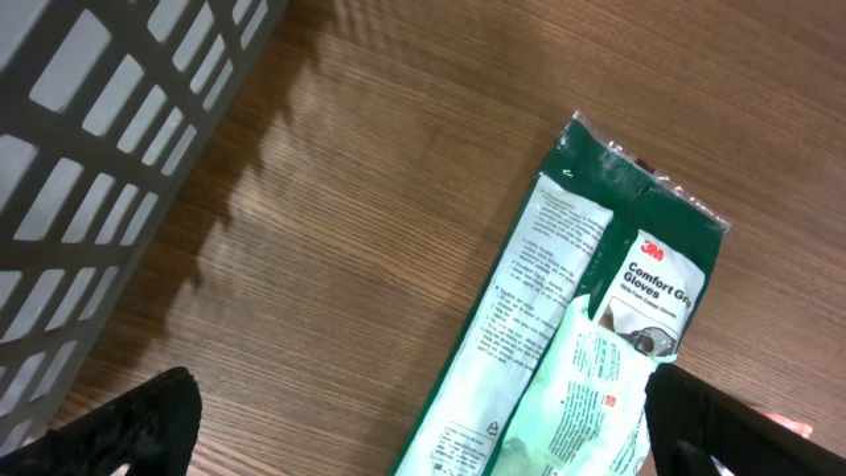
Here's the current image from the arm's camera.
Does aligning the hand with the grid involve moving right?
No.
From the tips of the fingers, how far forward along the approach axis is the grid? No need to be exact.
0.07 m.
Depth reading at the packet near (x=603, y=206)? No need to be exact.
0.27 m.
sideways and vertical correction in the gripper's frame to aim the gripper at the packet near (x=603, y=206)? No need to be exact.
0.11 m to the right and 0.03 m down.
